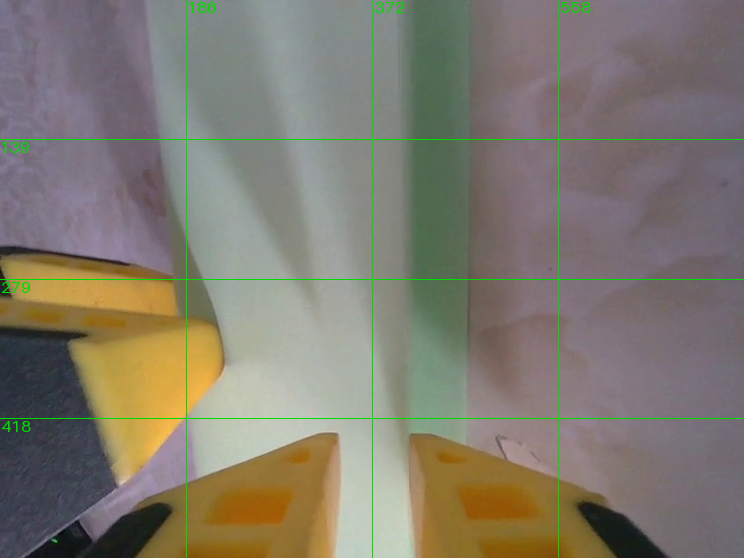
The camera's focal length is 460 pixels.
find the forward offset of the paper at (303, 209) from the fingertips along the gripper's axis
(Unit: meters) 0.036
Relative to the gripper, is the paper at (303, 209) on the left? Yes.
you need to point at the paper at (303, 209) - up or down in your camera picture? up
